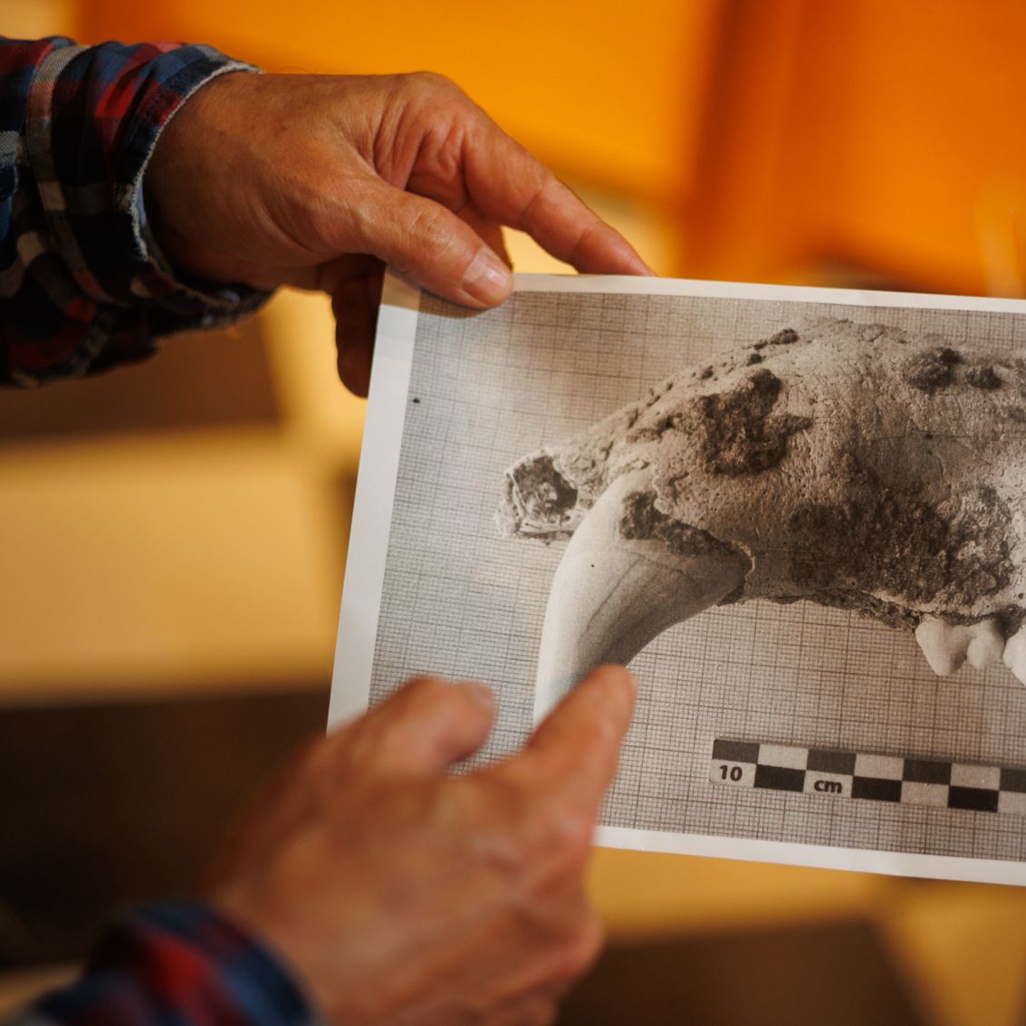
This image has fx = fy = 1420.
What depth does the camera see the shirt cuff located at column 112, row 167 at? Approximately 42.5 cm.
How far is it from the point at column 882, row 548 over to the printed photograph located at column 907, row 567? Approximately 0.9 cm.
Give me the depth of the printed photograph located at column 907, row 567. Approximately 41.6 cm.
